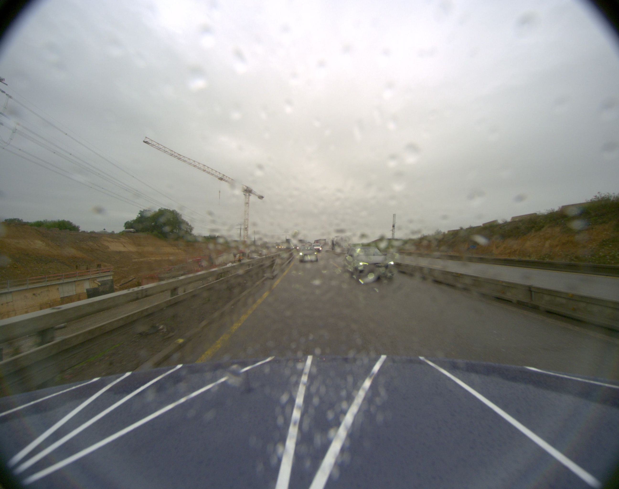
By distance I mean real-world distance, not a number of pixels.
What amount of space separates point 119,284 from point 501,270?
6843 centimetres

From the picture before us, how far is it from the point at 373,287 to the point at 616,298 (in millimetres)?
6502

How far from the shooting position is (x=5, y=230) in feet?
145

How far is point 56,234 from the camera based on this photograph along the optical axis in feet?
181

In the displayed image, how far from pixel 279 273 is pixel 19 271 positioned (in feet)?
146

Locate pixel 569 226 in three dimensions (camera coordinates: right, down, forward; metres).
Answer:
(19.72, -1.56, 16.58)

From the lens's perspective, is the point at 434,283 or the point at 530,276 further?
the point at 530,276

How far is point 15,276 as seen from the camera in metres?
30.2

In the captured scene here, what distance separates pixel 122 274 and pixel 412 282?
71.1 metres

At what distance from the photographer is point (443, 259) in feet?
64.2

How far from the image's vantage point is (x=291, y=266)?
17426 millimetres

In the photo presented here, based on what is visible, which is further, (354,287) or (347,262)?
(347,262)

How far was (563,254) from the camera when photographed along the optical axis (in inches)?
590

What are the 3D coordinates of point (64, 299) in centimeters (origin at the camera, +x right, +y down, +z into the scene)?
(-3712, 788, 3272)

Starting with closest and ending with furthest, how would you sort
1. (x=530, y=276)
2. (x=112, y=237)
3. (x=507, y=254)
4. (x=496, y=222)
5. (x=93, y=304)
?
(x=530, y=276) → (x=507, y=254) → (x=496, y=222) → (x=93, y=304) → (x=112, y=237)

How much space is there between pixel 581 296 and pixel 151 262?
8880 cm

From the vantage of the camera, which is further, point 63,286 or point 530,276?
point 63,286

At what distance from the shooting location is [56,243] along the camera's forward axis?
166 feet

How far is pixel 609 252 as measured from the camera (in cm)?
1285

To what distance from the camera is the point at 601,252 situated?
522 inches

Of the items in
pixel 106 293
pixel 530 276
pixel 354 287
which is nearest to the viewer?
pixel 354 287

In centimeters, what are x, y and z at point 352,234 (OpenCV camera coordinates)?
(923, -272, 4829)

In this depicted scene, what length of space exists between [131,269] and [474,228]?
80.1 metres
